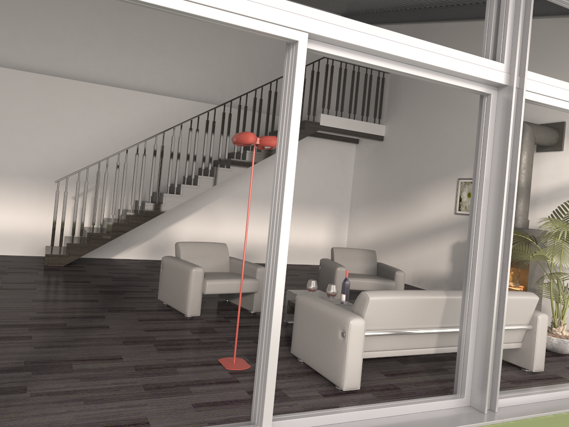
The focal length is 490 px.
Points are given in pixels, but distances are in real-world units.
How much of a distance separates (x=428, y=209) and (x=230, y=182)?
3747 mm

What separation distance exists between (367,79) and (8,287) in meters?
7.13

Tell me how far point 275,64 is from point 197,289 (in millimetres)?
7154

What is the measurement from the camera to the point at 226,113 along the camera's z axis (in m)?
9.53

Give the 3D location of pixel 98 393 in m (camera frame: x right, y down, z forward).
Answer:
(-1.16, 1.24, 3.06)

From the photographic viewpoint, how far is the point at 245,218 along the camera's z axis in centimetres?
976

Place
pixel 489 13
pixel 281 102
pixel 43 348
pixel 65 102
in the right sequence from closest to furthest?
pixel 281 102 → pixel 489 13 → pixel 43 348 → pixel 65 102

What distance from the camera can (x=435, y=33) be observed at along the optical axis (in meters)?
8.85

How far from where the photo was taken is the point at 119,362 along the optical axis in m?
3.63

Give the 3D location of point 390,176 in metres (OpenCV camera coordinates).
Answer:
(2.08, -0.35, 9.63)

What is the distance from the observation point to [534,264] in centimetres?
599

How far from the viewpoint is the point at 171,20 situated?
10.0 metres

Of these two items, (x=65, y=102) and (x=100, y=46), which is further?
(x=100, y=46)

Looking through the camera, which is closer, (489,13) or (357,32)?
(357,32)

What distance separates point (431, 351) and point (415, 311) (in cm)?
47

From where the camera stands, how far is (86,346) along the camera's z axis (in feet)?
12.9

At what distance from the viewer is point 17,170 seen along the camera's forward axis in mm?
8014

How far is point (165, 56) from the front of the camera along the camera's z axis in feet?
32.7

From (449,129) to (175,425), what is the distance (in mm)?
6954

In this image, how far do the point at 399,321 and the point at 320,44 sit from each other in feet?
6.89

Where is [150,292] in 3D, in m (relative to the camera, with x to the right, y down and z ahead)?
(-1.68, 1.23, 6.19)

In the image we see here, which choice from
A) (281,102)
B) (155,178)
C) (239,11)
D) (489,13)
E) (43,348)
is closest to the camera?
(239,11)

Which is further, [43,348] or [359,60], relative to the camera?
[43,348]
